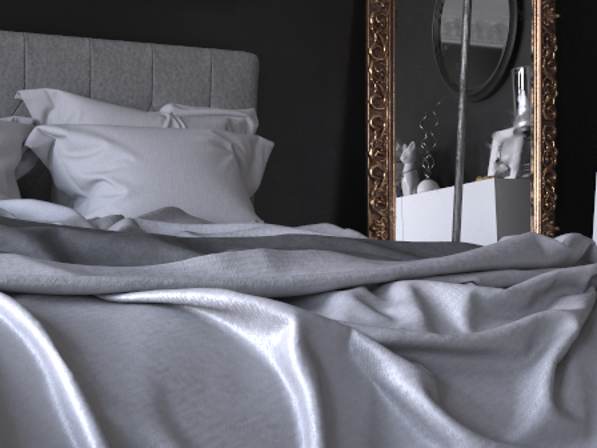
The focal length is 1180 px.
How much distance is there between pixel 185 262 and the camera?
2.45 meters

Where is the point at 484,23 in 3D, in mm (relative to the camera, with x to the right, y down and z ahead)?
(827, -895, 5235)

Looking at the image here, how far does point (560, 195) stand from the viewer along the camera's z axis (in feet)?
18.4

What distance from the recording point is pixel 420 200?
5.09 m

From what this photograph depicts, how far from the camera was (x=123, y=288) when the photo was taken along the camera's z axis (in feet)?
7.23

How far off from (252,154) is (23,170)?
80 cm

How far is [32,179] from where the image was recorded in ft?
14.3

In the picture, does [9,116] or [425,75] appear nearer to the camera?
[9,116]

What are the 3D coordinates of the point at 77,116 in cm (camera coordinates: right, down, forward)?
(-76, -37, 427)

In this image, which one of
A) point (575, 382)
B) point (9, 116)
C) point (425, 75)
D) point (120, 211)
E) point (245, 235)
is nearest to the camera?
point (575, 382)

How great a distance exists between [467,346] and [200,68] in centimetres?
264

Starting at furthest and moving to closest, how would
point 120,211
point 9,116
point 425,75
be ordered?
point 425,75 > point 9,116 > point 120,211

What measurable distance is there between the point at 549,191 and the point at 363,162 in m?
0.91

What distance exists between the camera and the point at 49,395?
1893 millimetres

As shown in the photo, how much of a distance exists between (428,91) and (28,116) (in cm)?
170

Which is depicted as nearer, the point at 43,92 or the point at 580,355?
the point at 580,355

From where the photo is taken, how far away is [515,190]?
5.31 metres

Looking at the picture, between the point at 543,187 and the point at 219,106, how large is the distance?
1.61 meters

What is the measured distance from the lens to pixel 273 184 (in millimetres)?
4961

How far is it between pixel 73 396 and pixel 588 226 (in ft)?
13.9

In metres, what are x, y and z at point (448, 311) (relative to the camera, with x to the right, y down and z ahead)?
(0.30, 0.18, 2.35)

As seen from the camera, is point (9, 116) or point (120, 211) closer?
point (120, 211)

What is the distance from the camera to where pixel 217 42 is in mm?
4807
